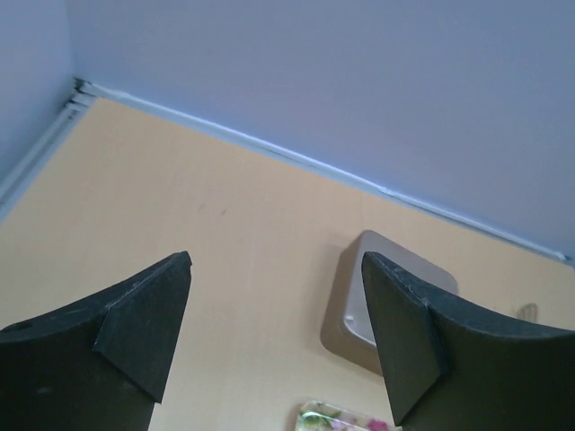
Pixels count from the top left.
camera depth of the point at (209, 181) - 57.2 centimetres
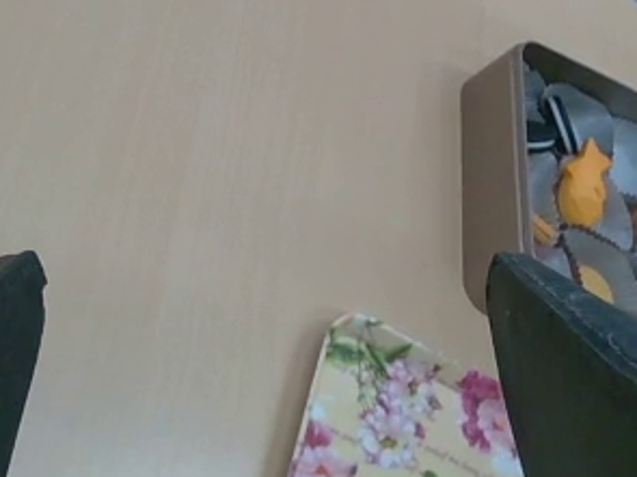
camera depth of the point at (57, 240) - 40.1 centimetres
